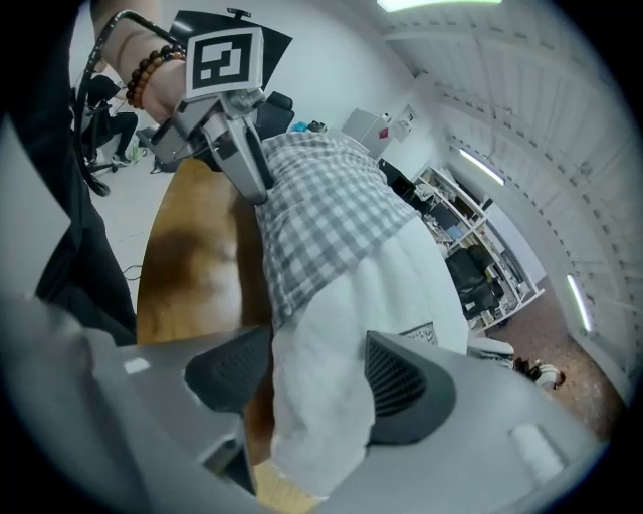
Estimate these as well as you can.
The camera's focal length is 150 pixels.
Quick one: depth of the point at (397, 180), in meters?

1.459

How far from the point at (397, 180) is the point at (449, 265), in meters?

1.018

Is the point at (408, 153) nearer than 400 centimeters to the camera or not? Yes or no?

yes

